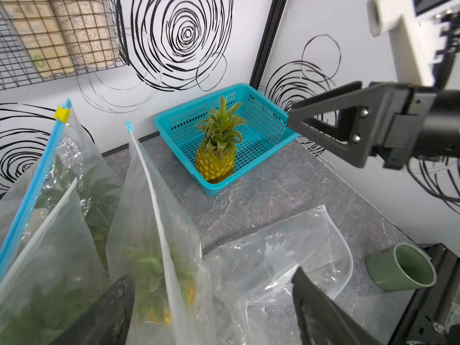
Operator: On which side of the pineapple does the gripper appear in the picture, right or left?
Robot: left
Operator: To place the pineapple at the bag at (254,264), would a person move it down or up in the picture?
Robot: down
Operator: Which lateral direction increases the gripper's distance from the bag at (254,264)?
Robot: left
